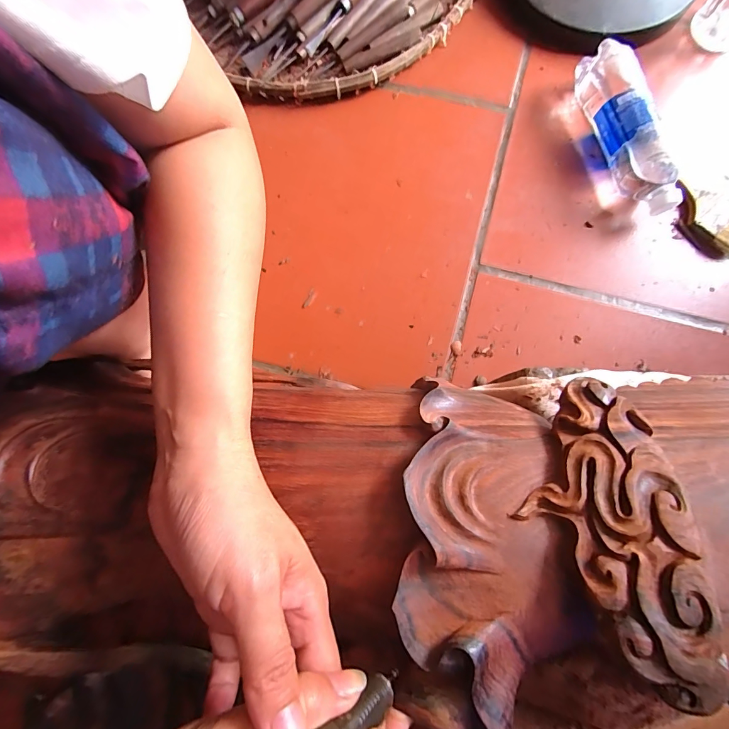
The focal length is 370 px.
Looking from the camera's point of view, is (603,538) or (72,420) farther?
(72,420)

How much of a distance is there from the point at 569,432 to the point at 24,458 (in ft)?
1.133

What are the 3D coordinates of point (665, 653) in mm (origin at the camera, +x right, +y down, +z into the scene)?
(124, 119, 152)

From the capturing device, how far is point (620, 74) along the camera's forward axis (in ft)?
1.455

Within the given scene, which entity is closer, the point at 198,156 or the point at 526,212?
the point at 198,156

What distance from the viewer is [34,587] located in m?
0.225

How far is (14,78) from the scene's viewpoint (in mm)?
121

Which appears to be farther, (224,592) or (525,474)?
(525,474)

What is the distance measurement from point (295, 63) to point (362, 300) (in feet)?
1.141

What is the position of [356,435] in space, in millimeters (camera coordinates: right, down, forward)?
(-5, 45, 234)

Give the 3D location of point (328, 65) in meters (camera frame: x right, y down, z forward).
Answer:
(-0.049, -0.402, 0.498)

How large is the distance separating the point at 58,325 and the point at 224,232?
9.1 centimetres

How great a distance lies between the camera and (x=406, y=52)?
0.483 metres

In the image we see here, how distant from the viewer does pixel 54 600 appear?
0.229 m

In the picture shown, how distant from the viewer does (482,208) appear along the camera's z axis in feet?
1.537

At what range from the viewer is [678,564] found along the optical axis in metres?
0.165

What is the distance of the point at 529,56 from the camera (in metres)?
0.498

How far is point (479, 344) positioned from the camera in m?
0.441

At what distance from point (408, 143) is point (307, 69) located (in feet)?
0.582

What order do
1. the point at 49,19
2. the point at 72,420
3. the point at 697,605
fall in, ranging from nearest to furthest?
1. the point at 49,19
2. the point at 697,605
3. the point at 72,420

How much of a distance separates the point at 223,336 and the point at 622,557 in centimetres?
22.1

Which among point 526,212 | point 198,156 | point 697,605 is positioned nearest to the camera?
point 697,605

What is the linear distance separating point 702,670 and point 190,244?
29.8 centimetres
